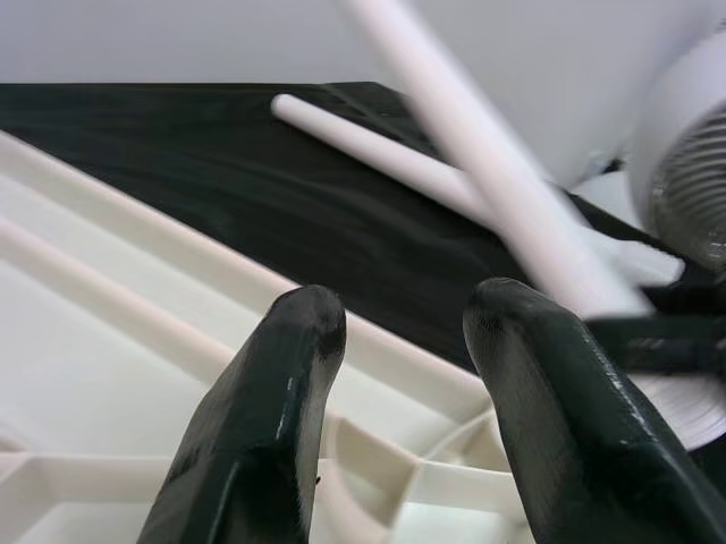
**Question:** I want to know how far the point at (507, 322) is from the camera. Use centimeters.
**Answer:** 7.9

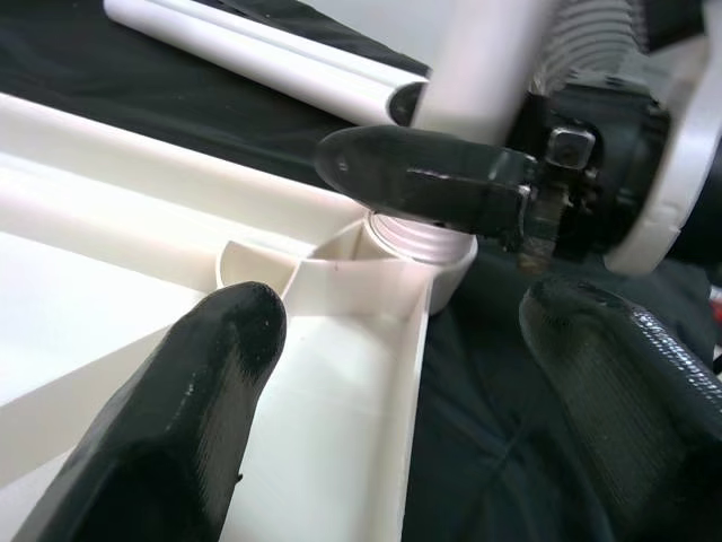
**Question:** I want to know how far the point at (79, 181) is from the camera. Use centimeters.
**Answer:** 23.1

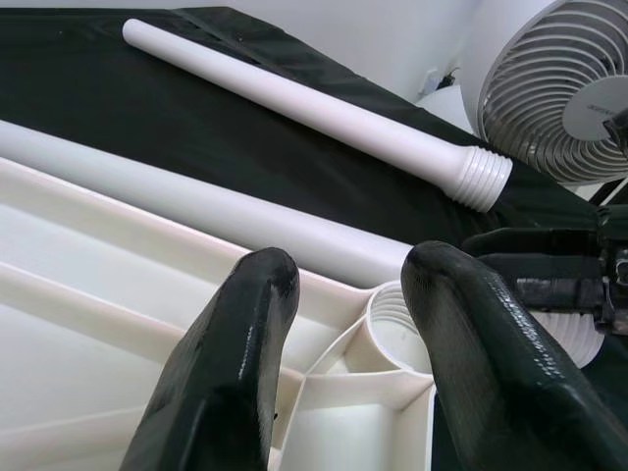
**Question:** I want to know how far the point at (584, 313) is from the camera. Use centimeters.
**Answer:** 16.0

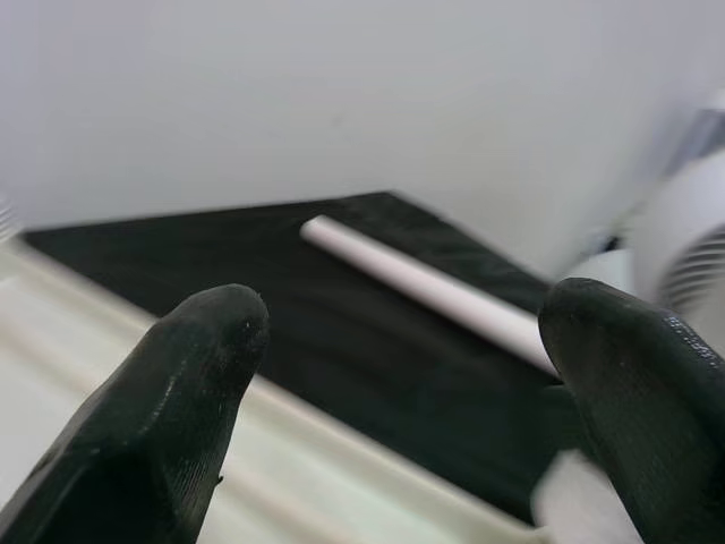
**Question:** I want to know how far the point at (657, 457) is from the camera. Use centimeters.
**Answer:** 6.6

